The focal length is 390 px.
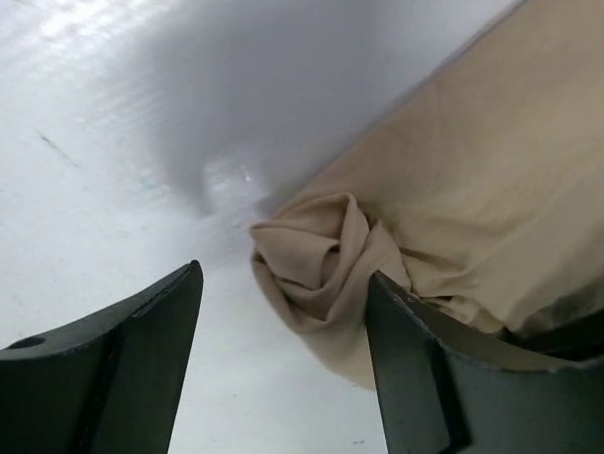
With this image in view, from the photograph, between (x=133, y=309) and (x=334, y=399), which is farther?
(x=334, y=399)

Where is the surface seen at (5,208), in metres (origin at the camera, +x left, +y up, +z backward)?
(0.119, 0.007, -0.153)

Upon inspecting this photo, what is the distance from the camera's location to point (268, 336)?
22.4 cm

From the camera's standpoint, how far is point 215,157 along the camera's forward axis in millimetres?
153

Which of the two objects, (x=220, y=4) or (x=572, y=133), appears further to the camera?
(x=572, y=133)

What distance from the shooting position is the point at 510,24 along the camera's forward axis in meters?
0.139

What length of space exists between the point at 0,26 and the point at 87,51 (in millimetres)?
24

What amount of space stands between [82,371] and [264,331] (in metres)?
0.157

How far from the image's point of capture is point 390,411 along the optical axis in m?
0.107

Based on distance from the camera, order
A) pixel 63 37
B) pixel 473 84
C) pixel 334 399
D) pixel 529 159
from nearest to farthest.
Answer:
pixel 63 37, pixel 473 84, pixel 529 159, pixel 334 399

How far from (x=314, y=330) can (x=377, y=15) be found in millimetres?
119

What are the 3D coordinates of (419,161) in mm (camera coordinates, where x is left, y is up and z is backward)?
(-50, 28, -166)

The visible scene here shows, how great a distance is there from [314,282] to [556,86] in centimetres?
12.4

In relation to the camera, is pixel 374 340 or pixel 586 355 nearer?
pixel 374 340

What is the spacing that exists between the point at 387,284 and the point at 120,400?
7.9 cm

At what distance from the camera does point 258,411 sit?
0.270 metres

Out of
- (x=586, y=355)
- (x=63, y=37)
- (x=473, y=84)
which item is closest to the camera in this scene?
(x=63, y=37)

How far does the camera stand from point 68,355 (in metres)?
0.064

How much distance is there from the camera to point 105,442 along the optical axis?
78 millimetres

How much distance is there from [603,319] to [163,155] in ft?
0.752

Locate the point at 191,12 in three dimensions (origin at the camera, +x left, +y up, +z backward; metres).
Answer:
(0.035, 0.068, -0.123)

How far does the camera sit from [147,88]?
0.134 m

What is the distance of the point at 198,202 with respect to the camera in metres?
0.164
